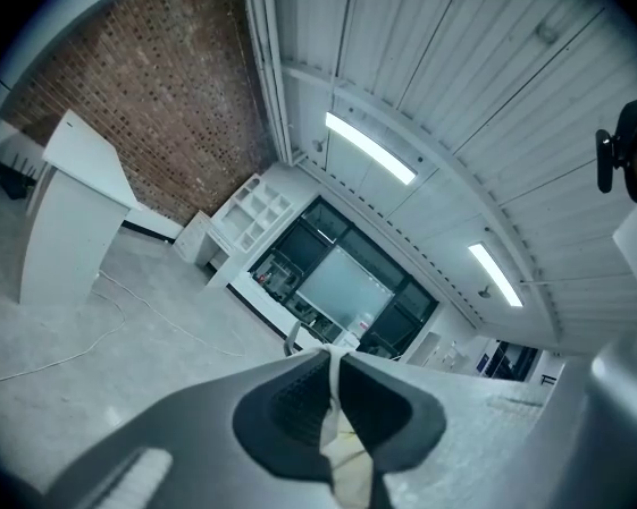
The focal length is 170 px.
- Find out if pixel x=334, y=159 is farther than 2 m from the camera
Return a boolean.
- True
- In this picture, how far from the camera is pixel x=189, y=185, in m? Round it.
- 2.09 m
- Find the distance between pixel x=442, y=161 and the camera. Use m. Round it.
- 1.28 m
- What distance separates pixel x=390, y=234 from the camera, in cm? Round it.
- 310 cm
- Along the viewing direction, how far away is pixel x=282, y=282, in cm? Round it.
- 329 cm
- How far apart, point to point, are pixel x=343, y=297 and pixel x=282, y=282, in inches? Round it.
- 49 in
